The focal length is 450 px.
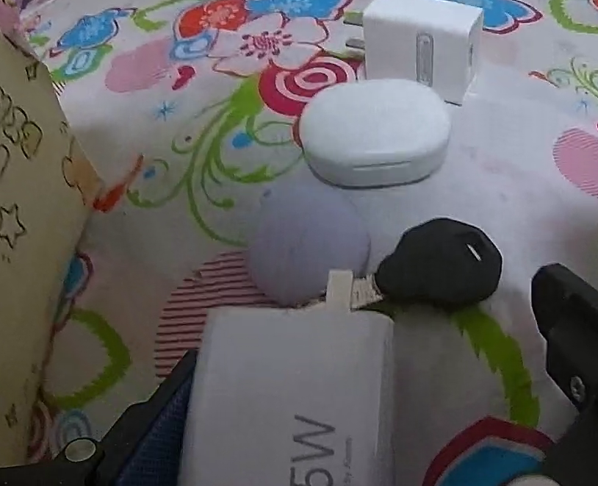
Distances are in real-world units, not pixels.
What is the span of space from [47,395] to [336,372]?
0.338ft

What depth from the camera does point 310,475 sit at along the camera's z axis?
0.263ft

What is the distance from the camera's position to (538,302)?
0.096 m

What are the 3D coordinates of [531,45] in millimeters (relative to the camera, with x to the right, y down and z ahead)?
(118, -105, 199)

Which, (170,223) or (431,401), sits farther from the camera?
(170,223)

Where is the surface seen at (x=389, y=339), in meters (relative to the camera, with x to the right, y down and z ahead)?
(0.020, 0.021, 0.097)

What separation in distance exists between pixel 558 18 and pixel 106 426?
0.302 meters

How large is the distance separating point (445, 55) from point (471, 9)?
0.077 ft

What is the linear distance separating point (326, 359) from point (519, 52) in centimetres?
19.0

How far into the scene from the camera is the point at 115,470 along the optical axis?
0.236 ft

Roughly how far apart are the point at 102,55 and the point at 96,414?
240mm

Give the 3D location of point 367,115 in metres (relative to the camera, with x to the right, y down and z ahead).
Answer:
(0.023, -0.045, 0.153)

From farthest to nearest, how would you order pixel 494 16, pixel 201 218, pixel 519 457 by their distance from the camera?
pixel 494 16 → pixel 201 218 → pixel 519 457

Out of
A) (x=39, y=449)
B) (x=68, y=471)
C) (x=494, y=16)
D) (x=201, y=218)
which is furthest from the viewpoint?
(x=494, y=16)

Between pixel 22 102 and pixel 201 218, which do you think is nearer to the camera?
pixel 22 102

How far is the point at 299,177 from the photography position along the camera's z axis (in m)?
0.164

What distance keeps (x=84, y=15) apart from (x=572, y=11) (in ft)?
1.301

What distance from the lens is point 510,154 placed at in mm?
154

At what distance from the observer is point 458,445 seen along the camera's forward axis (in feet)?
0.324

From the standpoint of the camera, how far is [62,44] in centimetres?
30.9

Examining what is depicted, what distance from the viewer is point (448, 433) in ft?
0.332

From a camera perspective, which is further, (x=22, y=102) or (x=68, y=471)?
(x=22, y=102)

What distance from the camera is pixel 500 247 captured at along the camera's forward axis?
131 mm
